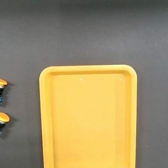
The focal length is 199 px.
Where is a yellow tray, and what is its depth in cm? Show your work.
Pixel: (86, 123)
Endpoints: (41, 123), (136, 123)
Span in pixels = 136 − 41 = 95 px
Physical span ≈ 26.8 cm
Distance = focal length × physical span ÷ span in pixels = 199 × 26.8 ÷ 95 = 56.1 cm
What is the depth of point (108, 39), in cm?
54.9
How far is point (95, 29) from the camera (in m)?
0.547
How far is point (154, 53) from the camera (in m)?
0.547
